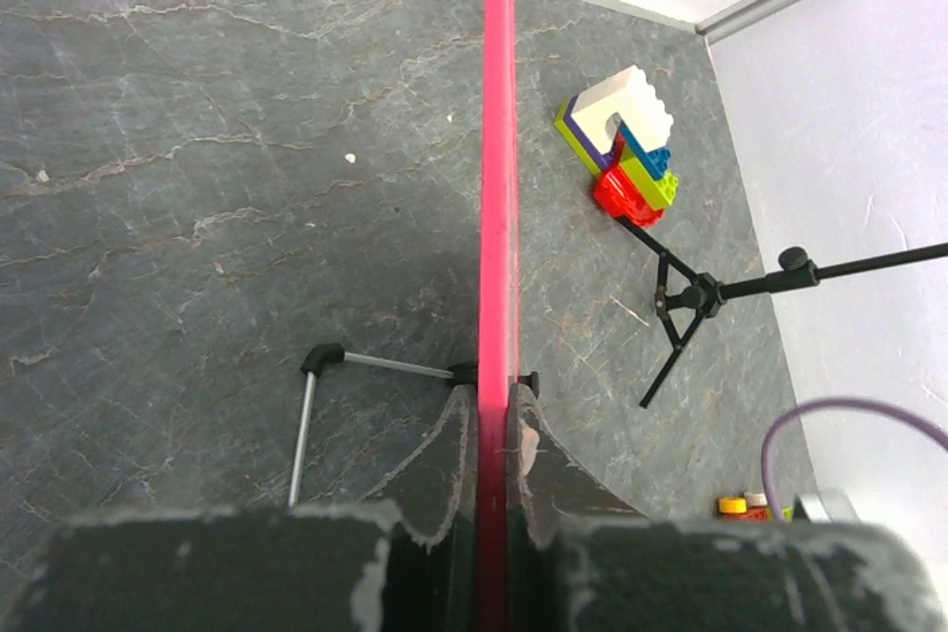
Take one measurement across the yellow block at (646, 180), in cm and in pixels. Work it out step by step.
True size: about 6.0 cm
Opposite edges: (620, 166), (674, 197)
Apparent size = sqrt((674 - 620)^2 + (197 - 166)^2) = 62 px
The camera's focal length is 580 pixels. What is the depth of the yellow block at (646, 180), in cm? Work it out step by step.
Distance from the camera = focal length * true size / apparent size = 580 * 6.0 / 62 = 56.1 cm
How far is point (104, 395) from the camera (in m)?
0.251
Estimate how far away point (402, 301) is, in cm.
37.0
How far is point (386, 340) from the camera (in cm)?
35.9
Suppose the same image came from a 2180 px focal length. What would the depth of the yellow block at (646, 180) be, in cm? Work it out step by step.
Distance from the camera = focal length * true size / apparent size = 2180 * 6.0 / 62 = 211.0 cm
